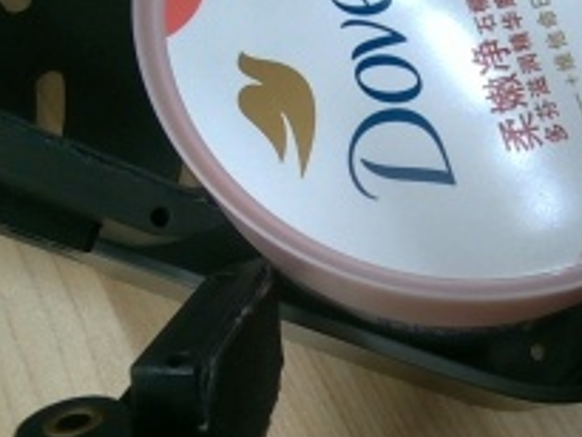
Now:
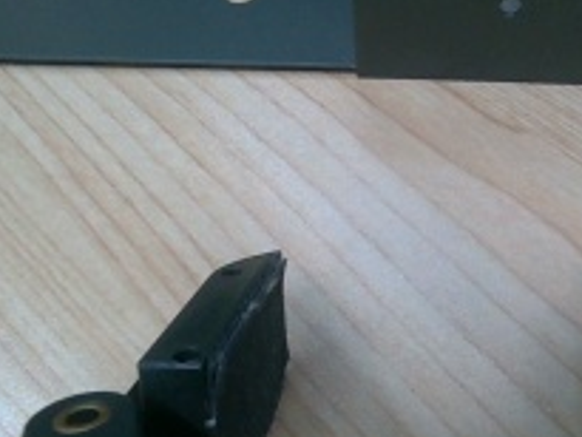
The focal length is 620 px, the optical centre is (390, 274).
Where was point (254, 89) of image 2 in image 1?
[27, 272]
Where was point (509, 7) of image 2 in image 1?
hidden
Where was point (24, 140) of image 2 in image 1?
out of view
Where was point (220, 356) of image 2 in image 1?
on the gripper
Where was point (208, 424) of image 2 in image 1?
on the gripper
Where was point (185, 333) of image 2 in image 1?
on the gripper
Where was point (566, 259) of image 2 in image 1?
out of view
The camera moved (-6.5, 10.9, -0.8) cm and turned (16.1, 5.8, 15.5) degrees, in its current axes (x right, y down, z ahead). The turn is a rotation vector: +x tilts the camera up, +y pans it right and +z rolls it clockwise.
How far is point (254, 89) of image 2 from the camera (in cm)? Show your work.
In image 1: (27, 272)
Lens distortion: small
With the camera's turn undone = (27, 272) rotated by (-16.1, -5.8, -15.5) degrees = (-51, 578)
Disparity in y = 578 - 89 = 489 px
Pixels from centre = 578 - 274 = 304 px
Depth = (focal length * move down - pixels from centre * move ahead) / disparity = (620 * 10.9 - 304 * (-0.8)) / 489 = (6758 - (-243.2)) / 489 = 7001.2 / 489 = 14.3 cm
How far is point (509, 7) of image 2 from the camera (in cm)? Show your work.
In image 1: hidden, so can't triangulate
Depth by eye ~ 12.5 cm
